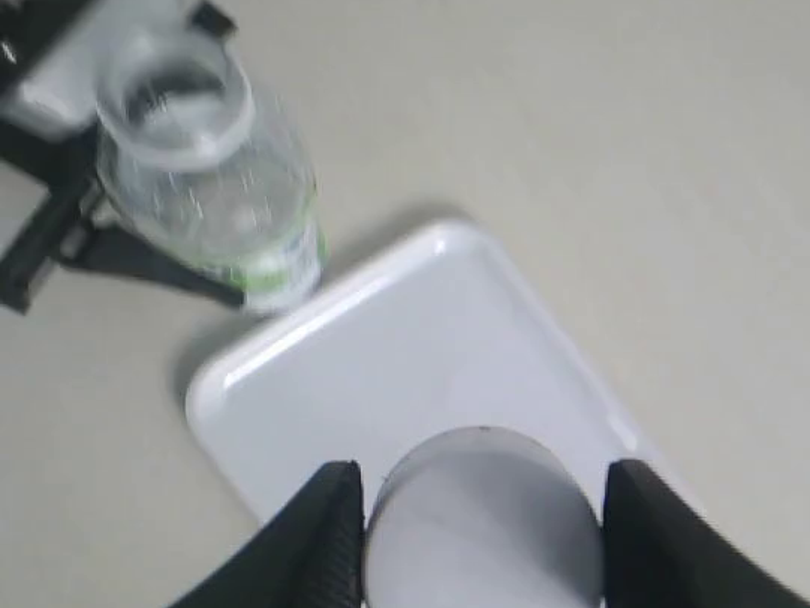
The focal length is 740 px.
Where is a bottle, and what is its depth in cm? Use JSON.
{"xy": [204, 171], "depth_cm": 22.4}
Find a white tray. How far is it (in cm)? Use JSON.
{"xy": [430, 340], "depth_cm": 41.9}
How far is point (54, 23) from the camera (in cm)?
24.3
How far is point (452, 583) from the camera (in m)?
0.081
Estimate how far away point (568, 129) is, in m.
0.461
